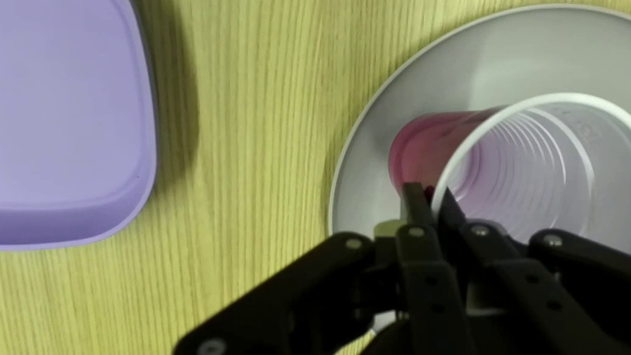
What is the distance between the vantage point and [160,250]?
31.3 cm

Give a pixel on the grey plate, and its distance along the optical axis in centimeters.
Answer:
[528, 36], 26.0 centimeters

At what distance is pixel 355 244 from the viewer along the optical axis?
0.393ft

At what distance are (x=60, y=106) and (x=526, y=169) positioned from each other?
0.280m

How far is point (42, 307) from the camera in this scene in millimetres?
330

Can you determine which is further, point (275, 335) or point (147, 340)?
point (147, 340)

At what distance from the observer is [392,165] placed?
268 millimetres

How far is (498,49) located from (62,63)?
264 millimetres

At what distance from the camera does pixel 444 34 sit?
260 mm

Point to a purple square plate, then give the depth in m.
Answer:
(43, 86), 0.283 m

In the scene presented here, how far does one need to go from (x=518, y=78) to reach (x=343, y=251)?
0.678 ft

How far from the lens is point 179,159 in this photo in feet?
0.964

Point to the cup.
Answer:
(426,134)

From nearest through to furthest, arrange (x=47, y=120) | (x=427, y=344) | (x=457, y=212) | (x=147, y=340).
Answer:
(x=427, y=344) → (x=457, y=212) → (x=47, y=120) → (x=147, y=340)

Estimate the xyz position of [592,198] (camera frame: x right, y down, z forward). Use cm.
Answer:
(13.3, 1.0, 20.5)

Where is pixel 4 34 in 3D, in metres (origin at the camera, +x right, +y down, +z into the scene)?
(-0.184, -0.085, 0.276)

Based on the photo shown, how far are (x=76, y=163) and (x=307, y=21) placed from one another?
0.173 metres

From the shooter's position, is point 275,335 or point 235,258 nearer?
point 275,335

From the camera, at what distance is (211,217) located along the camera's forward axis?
305 mm

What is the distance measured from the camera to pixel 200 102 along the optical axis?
283 mm
